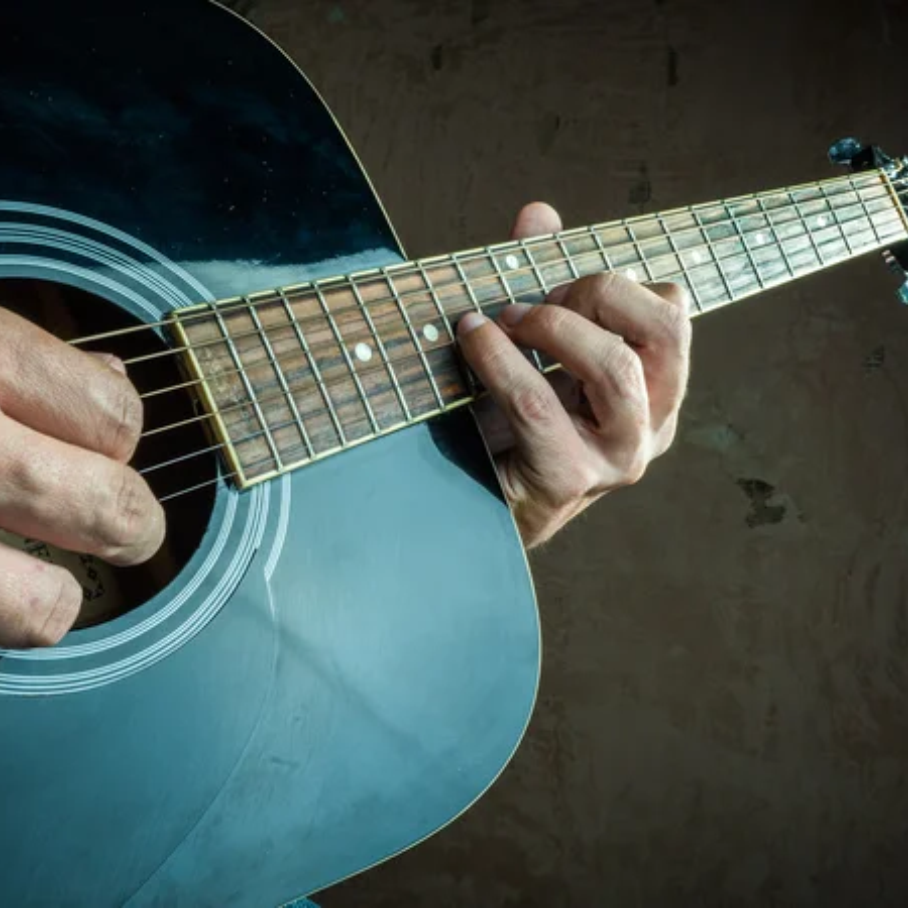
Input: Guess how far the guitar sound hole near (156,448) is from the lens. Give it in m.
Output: 0.476 m
